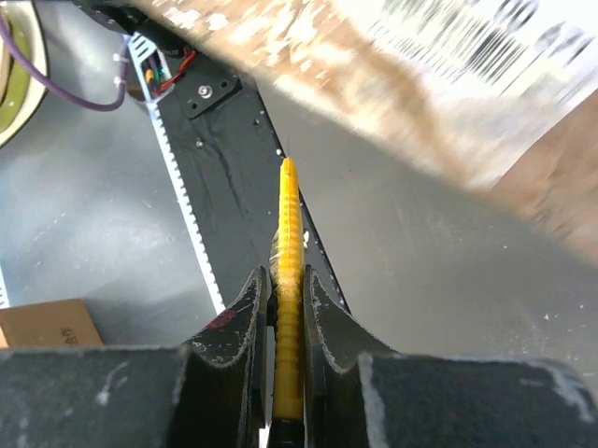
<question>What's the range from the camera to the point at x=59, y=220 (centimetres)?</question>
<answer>47.5 centimetres</answer>
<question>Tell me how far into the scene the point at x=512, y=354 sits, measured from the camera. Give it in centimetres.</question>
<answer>26.3 centimetres</answer>
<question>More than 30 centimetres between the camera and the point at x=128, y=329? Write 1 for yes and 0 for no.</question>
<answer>1</answer>
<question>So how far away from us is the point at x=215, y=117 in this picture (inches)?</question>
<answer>14.8 inches</answer>
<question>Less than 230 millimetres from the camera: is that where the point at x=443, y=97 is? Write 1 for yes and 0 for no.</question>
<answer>1</answer>
